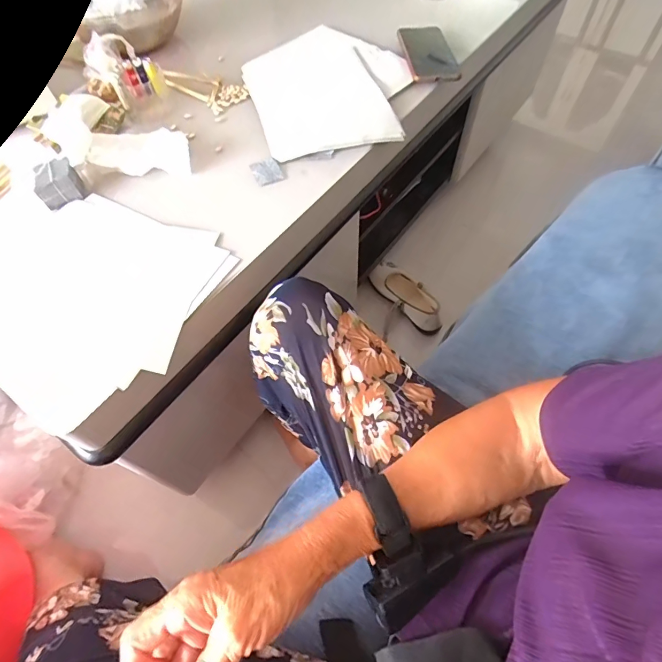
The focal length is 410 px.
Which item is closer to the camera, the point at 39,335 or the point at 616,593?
the point at 616,593

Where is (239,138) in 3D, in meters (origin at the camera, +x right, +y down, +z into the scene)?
(-0.134, -0.281, 0.597)

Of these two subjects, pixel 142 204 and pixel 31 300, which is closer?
pixel 31 300

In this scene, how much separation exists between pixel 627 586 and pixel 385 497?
0.154m

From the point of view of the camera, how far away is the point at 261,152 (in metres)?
0.573

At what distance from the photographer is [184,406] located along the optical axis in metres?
0.772

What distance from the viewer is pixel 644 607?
0.173 m

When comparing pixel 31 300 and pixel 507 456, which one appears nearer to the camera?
pixel 507 456

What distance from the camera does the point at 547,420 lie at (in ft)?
1.039

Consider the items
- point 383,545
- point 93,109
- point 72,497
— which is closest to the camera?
point 383,545

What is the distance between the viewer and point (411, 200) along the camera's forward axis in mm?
1058

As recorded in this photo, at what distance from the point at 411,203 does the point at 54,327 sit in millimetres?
863

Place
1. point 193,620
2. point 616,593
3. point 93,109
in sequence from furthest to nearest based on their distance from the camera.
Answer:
point 93,109
point 193,620
point 616,593

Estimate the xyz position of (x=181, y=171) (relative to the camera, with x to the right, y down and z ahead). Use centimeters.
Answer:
(-20.4, -21.8, 55.7)

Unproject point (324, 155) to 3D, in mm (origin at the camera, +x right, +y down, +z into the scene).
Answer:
(-8, -245, 572)

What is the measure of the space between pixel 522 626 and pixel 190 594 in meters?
0.195

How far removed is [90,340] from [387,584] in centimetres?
37.6

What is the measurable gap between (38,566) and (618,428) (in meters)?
0.783

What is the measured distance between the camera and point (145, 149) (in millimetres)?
572

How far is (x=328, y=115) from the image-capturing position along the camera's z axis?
2.505 ft

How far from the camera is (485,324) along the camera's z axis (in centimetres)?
51.7

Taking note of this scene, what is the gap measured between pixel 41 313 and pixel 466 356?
498mm

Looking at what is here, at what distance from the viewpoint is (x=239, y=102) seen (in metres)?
0.646
